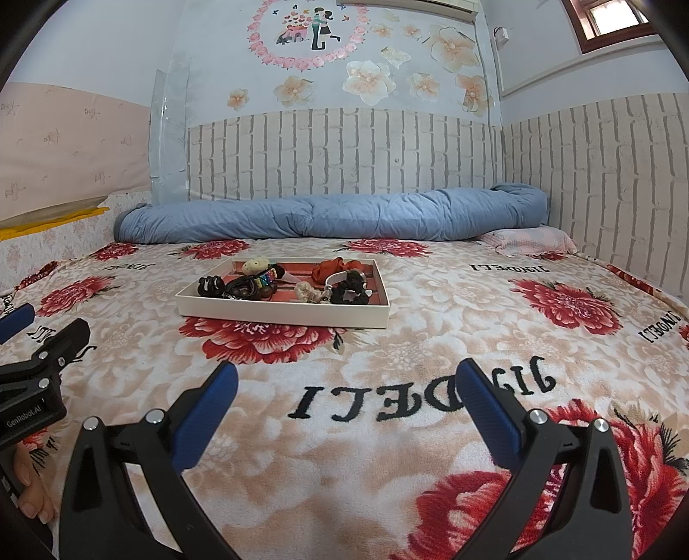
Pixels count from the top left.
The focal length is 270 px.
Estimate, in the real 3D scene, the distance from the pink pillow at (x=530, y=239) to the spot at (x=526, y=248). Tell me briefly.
Looks like 4.6 cm.

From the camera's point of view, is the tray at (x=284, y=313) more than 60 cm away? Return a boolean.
False

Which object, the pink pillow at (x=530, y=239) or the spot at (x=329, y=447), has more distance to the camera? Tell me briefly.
The more distant is the pink pillow at (x=530, y=239).

